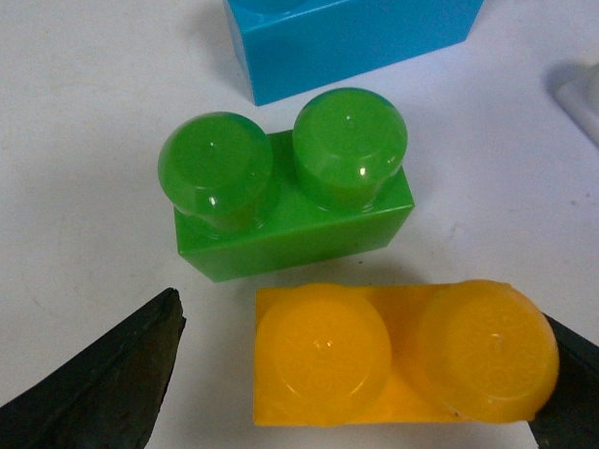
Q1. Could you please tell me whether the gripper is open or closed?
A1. It is open.

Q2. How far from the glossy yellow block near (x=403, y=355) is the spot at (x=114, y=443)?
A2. 6.0 cm

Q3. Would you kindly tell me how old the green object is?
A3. Sorry, I can't tell its age.

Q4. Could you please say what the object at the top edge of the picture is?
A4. It is a blue toy building block, partly cut off by the edge of the picture.

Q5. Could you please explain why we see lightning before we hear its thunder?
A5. Light travels much faster than sound, so the flash reaches us first.

